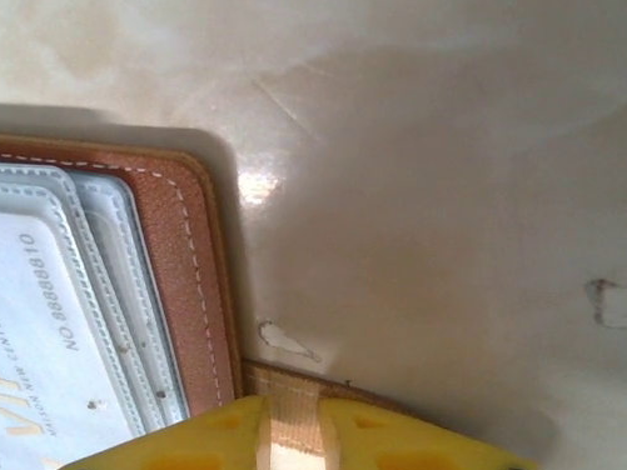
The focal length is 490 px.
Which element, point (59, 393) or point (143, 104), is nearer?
point (143, 104)

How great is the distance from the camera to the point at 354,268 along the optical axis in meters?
0.073

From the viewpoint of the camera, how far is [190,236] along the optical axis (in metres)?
0.069

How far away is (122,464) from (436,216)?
0.174 feet

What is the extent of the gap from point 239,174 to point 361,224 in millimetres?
19

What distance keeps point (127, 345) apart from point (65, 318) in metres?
0.011

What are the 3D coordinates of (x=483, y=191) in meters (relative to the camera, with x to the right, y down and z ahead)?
(0.021, -0.005, 0.061)

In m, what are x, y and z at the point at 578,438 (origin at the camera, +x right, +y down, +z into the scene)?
(0.041, 0.032, 0.078)

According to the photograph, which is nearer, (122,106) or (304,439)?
(122,106)

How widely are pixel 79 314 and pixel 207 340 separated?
0.069 feet

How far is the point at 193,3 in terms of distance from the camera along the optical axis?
0.059 metres

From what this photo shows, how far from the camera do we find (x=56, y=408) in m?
0.097

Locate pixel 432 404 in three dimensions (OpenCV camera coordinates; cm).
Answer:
(2.0, 2.8, 8.3)

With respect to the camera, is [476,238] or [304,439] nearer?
[476,238]

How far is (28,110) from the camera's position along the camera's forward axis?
0.248ft

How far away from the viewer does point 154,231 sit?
0.070 meters

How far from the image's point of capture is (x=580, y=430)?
7.7cm

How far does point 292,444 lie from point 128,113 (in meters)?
0.070

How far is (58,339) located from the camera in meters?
0.083

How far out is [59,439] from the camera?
0.105 metres

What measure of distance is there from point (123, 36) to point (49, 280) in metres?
0.039
